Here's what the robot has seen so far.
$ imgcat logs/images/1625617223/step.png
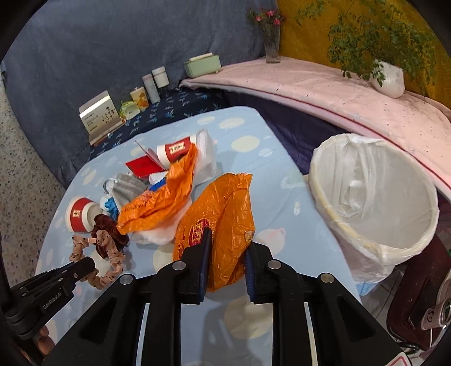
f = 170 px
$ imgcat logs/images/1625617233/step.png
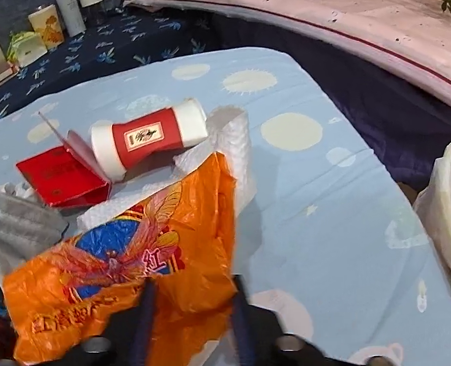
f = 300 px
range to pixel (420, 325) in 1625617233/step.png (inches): 5
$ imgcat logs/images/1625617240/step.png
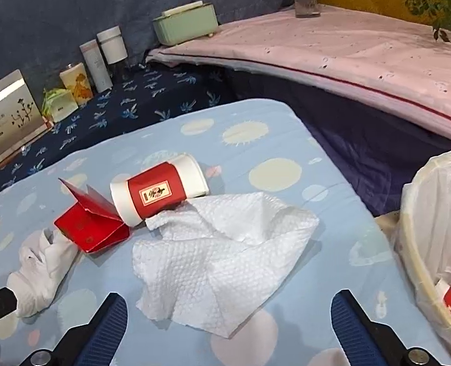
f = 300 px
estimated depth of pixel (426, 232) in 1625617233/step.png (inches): 7
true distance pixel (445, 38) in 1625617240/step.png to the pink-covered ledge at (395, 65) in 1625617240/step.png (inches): 9
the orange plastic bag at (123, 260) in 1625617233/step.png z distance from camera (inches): 6
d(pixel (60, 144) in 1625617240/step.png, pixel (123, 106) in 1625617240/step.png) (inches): 8
